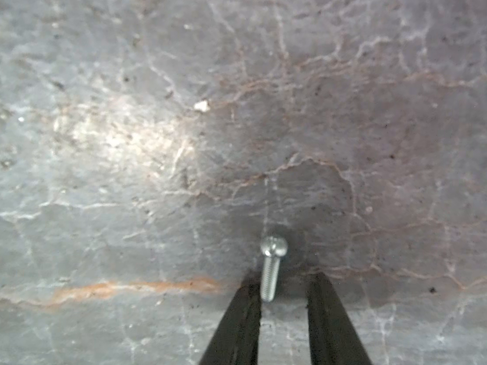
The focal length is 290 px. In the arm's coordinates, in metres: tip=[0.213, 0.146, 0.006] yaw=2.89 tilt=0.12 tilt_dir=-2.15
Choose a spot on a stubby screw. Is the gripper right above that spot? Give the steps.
Stubby screw: at (274, 244)
Going straight down, the gripper lands at: (285, 304)
Error right in the picture ≈ -0.004 m
Error up in the picture ≈ 0.023 m
Picture right, in the arm's axes = (cos(yaw), sin(yaw)) = (cos(2.89), sin(2.89)) = (-0.969, 0.249)
Picture up, in the arm's axes = (-sin(yaw), cos(yaw)) = (-0.249, -0.969)
Move = error right × picture right + error up × picture up = -0.004 × (-0.969, 0.249) + 0.023 × (-0.249, -0.969) = (-0.002, -0.023) m
Target = tip + move = (0.213, 0.146) + (-0.002, -0.023) = (0.211, 0.123) m
Distance to move = √((-0.002)² + (-0.023)²) = 0.023 m
Lined up (within 0.02 m)? 0.023 ≥ 0.02, so no
